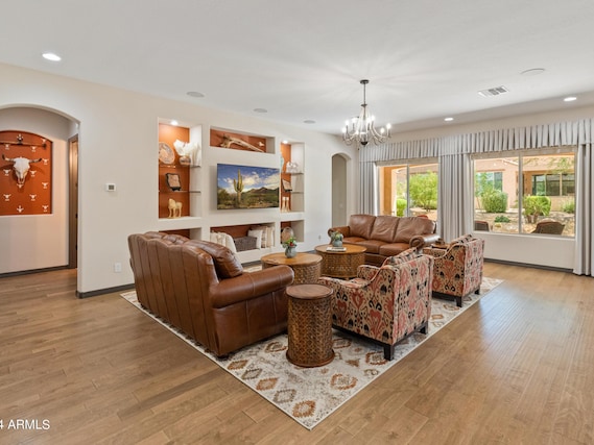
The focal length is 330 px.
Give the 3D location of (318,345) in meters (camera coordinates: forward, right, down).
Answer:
(2.64, 0.18, 0.97)

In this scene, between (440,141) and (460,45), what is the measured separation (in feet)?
13.9

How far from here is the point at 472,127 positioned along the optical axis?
678 centimetres

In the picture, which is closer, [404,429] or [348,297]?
[404,429]

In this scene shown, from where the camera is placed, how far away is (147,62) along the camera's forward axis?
12.6ft

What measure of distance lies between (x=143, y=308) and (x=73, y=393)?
1736 millimetres

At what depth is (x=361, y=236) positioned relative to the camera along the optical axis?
6.74 meters

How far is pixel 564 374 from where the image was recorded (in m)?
2.49

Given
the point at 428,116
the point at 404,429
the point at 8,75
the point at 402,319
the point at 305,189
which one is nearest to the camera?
the point at 404,429

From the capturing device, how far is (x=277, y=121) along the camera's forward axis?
671 cm

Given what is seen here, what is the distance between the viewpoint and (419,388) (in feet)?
7.74

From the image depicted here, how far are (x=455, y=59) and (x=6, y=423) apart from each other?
486cm

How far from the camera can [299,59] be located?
3.70m

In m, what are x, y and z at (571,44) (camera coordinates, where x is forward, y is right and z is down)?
(3.21, 2.72, -1.77)

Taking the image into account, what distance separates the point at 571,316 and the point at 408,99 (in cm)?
359

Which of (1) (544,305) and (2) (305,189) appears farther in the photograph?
(2) (305,189)

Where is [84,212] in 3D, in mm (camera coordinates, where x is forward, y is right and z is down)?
(4522, -2801, -138)

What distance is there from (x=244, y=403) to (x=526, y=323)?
3099 millimetres

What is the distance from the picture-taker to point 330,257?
5.16 m

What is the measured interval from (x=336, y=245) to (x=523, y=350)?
2872mm

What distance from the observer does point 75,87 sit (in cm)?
441

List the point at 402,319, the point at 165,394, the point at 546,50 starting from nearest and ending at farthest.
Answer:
the point at 165,394, the point at 402,319, the point at 546,50

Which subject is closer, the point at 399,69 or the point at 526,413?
the point at 526,413
